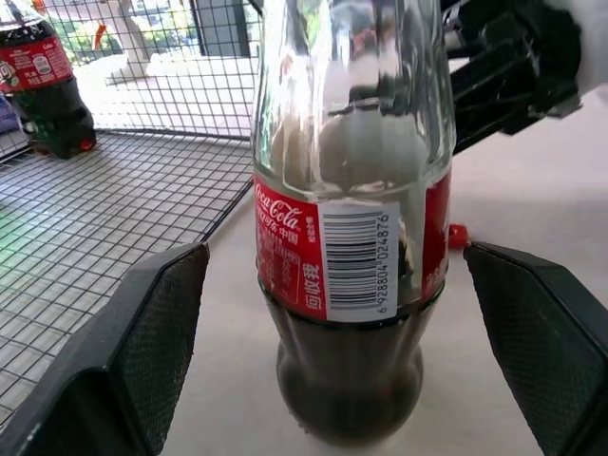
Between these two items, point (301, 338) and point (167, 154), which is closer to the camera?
point (301, 338)

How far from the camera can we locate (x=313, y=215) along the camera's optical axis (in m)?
0.078

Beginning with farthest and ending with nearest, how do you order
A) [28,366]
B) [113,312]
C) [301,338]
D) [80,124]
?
[80,124]
[28,366]
[301,338]
[113,312]

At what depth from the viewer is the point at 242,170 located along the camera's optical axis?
305 millimetres

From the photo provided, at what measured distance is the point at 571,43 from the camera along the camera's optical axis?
5.09 inches

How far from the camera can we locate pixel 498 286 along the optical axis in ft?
0.279

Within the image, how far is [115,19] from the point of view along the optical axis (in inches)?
19.42

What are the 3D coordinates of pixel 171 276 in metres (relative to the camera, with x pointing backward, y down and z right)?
(-0.078, 0.010, -0.028)

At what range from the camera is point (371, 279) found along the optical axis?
0.081 metres

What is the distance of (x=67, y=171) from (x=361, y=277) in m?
0.341

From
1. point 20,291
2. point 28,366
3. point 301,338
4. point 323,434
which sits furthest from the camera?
point 20,291

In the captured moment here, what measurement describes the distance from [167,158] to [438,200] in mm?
303

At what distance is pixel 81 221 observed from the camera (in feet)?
0.866

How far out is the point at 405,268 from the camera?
83 millimetres

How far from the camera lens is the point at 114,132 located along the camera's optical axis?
1.280 ft

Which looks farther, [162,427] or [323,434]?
[323,434]

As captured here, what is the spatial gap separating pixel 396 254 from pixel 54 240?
0.827 feet

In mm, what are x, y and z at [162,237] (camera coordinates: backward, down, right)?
(-243, 5, -92)

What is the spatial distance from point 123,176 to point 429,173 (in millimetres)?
299

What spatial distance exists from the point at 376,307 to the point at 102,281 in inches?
7.32

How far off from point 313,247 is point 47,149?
35.6cm

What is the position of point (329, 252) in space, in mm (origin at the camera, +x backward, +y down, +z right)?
(-79, 5, 5)

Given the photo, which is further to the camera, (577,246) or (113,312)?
(577,246)
